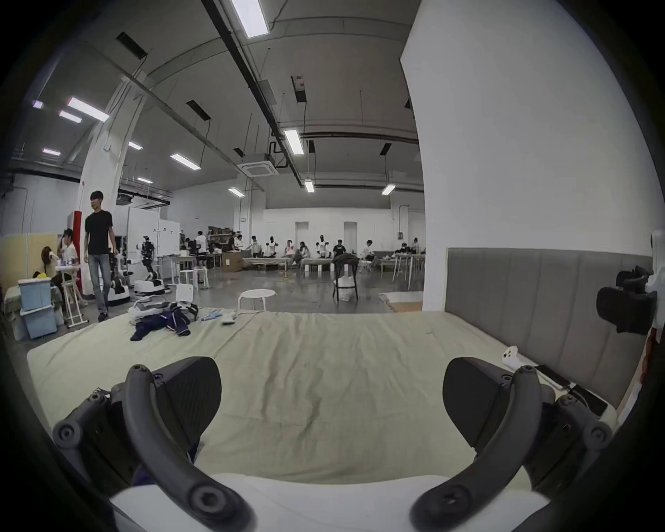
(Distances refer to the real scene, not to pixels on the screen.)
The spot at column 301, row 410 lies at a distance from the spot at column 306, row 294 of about 341.3 cm.
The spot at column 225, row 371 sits 46.9 cm from the camera.
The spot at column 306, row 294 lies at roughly 373.7 cm from the camera.
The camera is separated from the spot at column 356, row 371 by 52.2 cm.
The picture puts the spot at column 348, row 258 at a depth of 317.4 cm.
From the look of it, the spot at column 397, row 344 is 68.0 cm from the camera.
